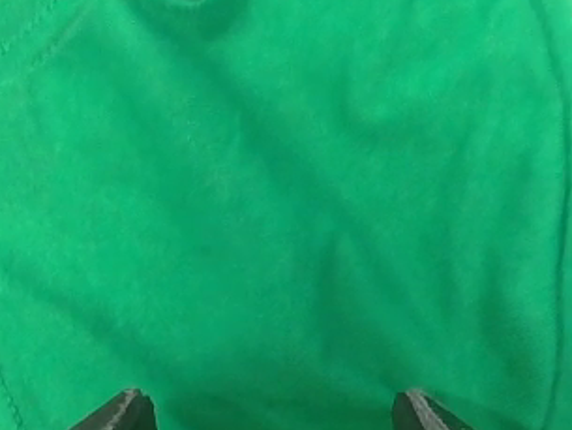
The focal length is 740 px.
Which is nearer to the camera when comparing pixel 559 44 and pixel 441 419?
pixel 441 419

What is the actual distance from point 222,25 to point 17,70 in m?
0.05

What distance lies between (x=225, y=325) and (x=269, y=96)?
51 millimetres

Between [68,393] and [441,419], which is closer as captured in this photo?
[441,419]

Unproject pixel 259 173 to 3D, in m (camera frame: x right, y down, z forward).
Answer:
(-0.006, -0.009, 0.164)

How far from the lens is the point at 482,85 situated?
163mm

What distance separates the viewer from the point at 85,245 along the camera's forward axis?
16.8cm

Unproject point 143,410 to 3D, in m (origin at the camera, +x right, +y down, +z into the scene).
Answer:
(-0.026, 0.036, 0.132)

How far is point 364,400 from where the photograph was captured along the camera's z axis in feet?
0.51

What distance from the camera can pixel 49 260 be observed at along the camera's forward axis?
16.9 cm

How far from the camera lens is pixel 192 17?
16.7 centimetres

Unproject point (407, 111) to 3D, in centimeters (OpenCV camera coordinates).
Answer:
(2.6, -2.2, 16.4)

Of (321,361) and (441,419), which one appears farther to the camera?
(321,361)

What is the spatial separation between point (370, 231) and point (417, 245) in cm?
1.0

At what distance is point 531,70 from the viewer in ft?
0.53

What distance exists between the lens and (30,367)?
0.17 m

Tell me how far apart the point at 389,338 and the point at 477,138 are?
47 mm

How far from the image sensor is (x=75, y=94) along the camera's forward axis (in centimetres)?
17.0

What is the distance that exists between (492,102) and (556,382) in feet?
0.20

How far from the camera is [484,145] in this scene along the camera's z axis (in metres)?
0.16

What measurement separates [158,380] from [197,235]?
3.4 centimetres
